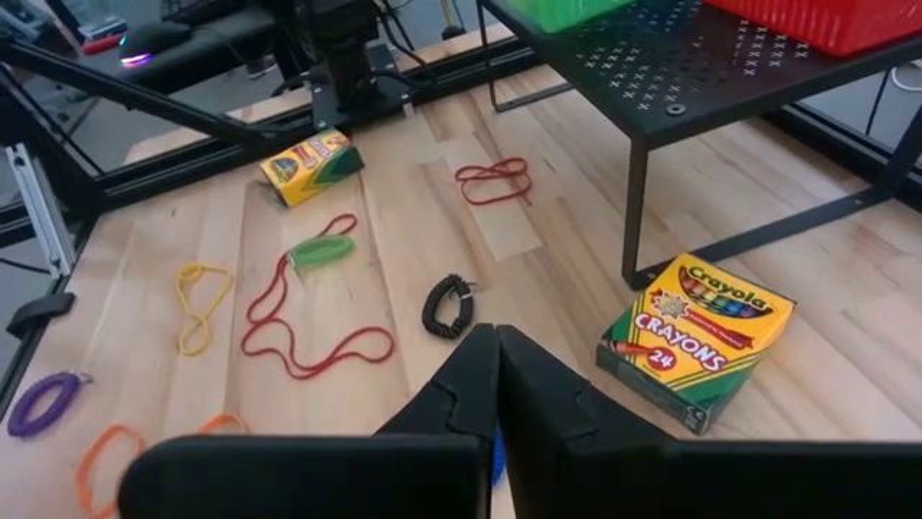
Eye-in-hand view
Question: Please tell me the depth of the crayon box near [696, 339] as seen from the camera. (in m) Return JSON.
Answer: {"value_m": 0.273}

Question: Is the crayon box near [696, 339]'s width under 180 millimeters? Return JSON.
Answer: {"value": true}

